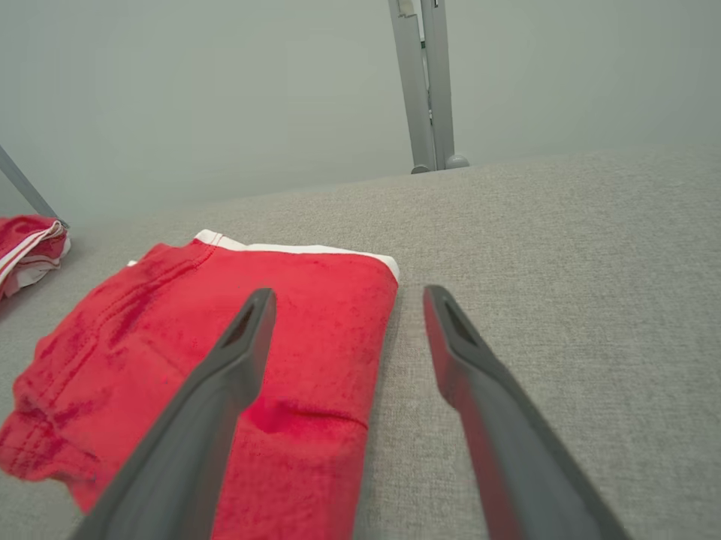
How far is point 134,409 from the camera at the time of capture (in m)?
0.151

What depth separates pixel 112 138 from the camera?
0.694m

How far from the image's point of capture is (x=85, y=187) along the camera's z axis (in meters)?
0.791

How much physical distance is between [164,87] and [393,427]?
69.1 cm

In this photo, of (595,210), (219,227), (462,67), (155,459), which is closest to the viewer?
(155,459)

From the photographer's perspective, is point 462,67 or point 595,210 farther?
point 462,67

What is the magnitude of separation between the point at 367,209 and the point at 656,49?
1.599 feet

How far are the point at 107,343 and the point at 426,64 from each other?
1.880 ft

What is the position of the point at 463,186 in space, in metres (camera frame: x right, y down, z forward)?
(0.087, -0.071, 0.321)

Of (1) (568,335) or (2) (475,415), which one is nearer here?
(2) (475,415)

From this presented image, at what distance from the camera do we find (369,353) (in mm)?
179

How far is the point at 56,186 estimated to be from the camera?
31.57 inches

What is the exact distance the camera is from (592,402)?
0.537 feet

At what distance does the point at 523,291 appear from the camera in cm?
21.6

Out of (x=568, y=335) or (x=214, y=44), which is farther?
(x=214, y=44)

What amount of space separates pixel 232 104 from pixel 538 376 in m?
0.636

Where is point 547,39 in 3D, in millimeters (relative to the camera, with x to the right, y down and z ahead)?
(258, -319, 515)

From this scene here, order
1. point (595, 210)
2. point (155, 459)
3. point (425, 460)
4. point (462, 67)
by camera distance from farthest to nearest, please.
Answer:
point (462, 67), point (595, 210), point (425, 460), point (155, 459)

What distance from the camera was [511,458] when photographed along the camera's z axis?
6.5 centimetres

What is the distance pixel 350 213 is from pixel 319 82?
0.362 meters

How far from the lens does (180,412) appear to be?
0.217ft

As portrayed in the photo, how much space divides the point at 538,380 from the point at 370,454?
84mm

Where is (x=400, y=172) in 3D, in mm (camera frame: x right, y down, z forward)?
(71, -176, 668)
